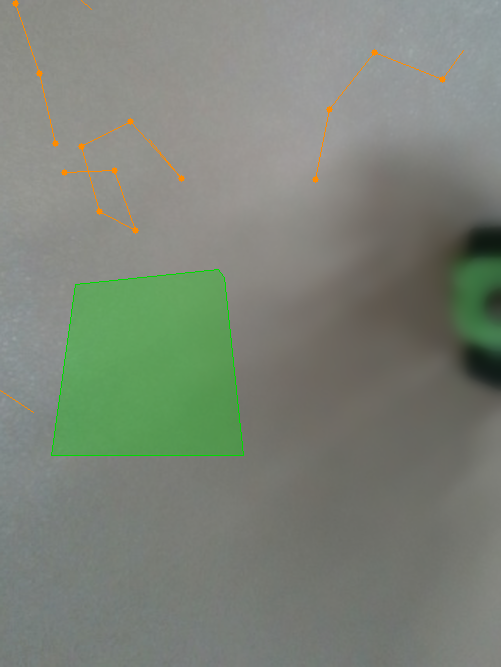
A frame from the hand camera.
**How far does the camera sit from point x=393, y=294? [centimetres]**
14.9cm

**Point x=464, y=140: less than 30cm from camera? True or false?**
true

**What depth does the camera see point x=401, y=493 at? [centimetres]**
15.5cm

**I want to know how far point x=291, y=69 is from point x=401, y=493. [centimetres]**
11.0cm

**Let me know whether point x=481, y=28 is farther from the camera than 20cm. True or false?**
false

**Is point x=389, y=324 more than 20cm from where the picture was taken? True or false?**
false

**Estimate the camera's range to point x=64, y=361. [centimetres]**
14.5cm

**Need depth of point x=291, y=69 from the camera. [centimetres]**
14.1cm

